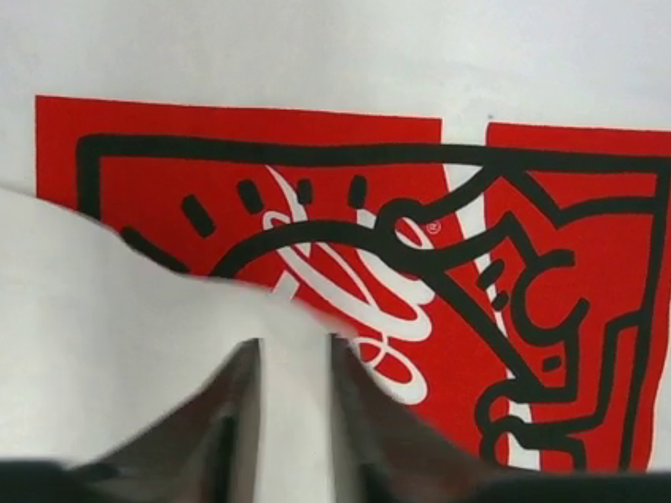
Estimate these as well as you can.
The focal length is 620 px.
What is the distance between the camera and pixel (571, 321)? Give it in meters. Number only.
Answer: 0.262
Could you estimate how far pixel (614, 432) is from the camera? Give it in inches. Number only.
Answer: 11.1
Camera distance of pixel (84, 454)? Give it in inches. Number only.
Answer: 7.7
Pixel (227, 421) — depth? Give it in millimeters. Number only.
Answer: 114
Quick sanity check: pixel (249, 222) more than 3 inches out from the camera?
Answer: yes
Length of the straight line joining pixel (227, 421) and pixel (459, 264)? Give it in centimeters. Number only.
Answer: 14.2
